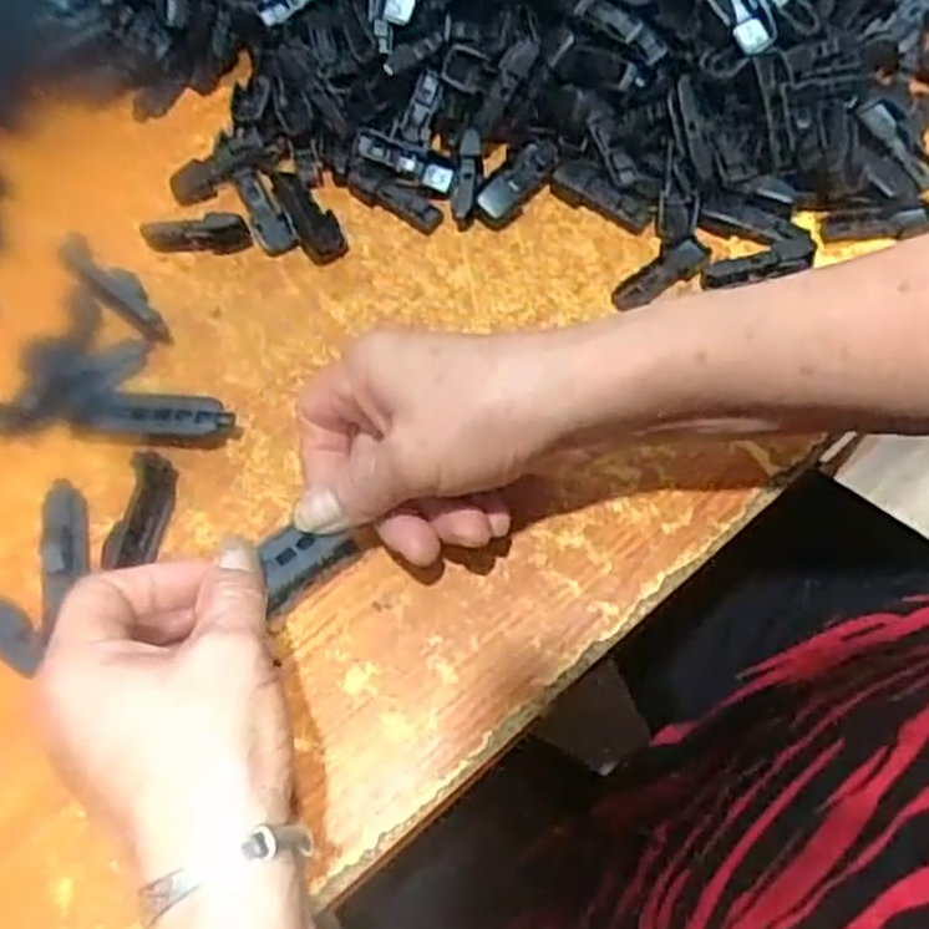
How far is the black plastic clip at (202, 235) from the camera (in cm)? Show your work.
Edges: (140, 233), (250, 233)
Actual size ≈ 5.2 cm
Size in the image = 250 - 140 = 110 px
Focal length ≈ 930 px
Depth = focal length · actual size / size in the image = 930 · 5.2 / 110 = 44.0 cm
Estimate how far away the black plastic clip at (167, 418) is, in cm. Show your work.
Edges: (79, 414), (237, 423)
Actual size ≈ 6.7 cm
Size in the image = √((237 - 79)² + (423 - 414)²) = 158 px
Depth = focal length · actual size / size in the image = 930 · 6.7 / 158 = 39.4 cm
